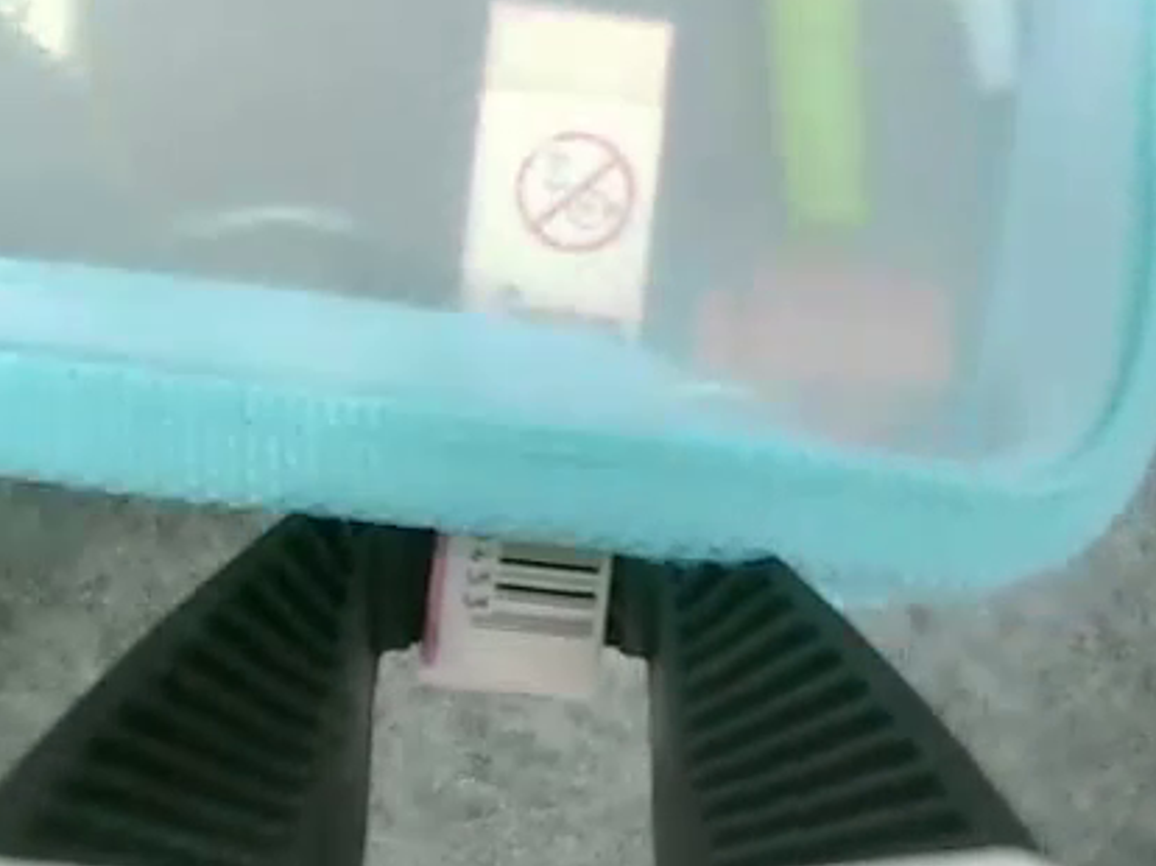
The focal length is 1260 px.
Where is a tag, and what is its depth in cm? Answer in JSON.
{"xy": [517, 604], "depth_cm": 11.7}
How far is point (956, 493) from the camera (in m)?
0.110
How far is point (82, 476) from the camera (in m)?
0.112
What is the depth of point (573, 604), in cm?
11.6
